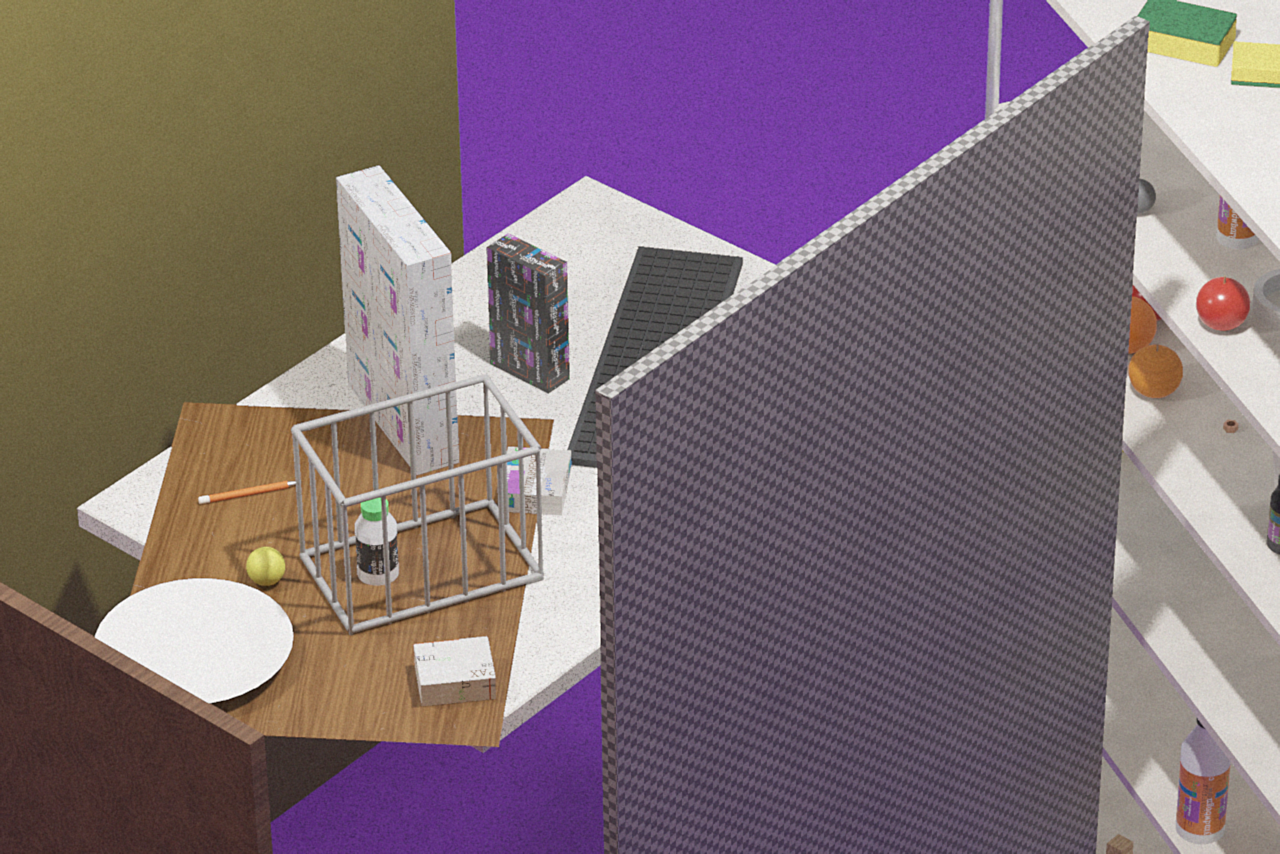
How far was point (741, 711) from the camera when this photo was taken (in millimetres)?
5054

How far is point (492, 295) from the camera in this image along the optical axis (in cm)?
551.9

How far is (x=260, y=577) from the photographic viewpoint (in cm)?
522.9

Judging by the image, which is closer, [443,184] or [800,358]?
[800,358]

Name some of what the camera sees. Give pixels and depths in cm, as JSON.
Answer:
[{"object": "plate", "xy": [202, 635], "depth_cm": 517.8}, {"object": "box", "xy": [528, 312], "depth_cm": 548.8}]

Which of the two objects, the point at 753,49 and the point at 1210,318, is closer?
the point at 1210,318

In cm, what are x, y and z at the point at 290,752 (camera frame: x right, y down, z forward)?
(-46.5, 43.3, 629.9)

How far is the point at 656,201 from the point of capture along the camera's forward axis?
24.640ft

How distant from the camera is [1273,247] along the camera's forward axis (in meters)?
5.219

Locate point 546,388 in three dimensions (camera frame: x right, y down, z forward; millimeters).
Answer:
(-109, -45, 5533)

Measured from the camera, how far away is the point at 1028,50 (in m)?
7.860

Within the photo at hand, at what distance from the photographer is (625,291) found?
5.679m

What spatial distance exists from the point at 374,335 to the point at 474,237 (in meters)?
2.032

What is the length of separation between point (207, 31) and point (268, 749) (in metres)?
1.121

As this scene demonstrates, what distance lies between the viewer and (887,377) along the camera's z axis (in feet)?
16.463

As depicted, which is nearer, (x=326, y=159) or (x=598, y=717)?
(x=326, y=159)

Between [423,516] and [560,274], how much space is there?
1.474 feet

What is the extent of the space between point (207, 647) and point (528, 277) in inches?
24.14
